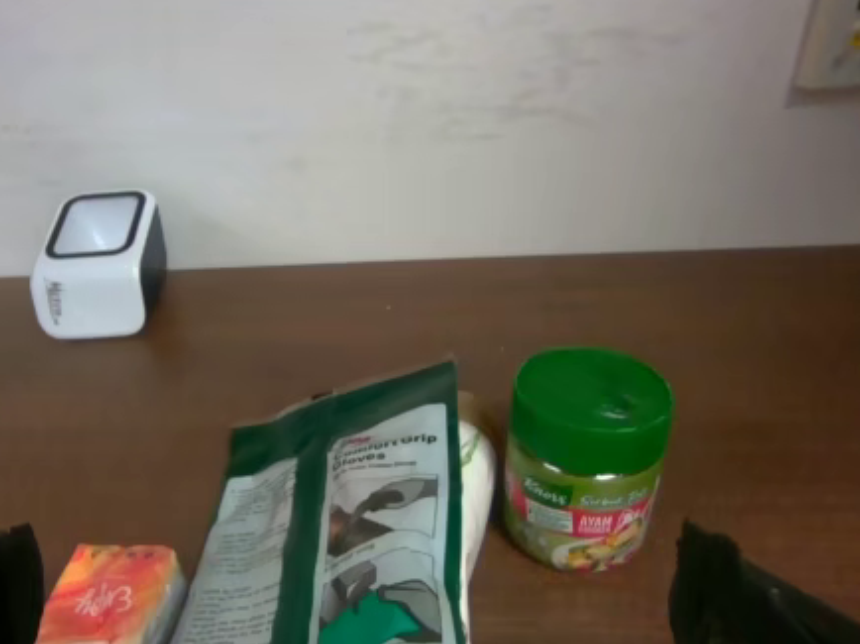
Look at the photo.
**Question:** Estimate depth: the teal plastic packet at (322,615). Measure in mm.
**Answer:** The depth is 240 mm.

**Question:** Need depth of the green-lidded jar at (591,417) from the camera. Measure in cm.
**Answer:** Roughly 26.2 cm.

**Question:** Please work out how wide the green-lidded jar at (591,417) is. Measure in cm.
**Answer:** 6.1 cm, roughly.

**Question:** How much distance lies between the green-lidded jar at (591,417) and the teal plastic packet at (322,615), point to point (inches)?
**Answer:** Around 5.2 in.

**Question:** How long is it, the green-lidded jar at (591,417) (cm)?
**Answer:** I'd guess 10.0 cm.

